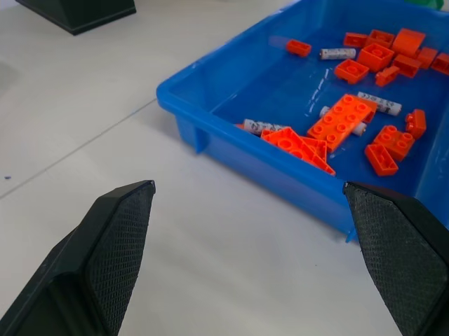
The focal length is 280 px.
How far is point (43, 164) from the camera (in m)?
0.241
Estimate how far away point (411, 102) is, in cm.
29.5
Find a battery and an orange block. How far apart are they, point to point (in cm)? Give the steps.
Battery: at (340, 52), depth ~ 33.9 cm
Orange block: at (381, 160), depth ~ 22.9 cm
Gap across the image ~ 13.7 cm
Depth gap = 33.9 - 22.9 = 11.0 cm
Total distance = sqrt(gap across the image**2 + depth gap**2) = sqrt(13.7**2 + 11.0**2) = 17.6 cm
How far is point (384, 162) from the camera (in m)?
0.231
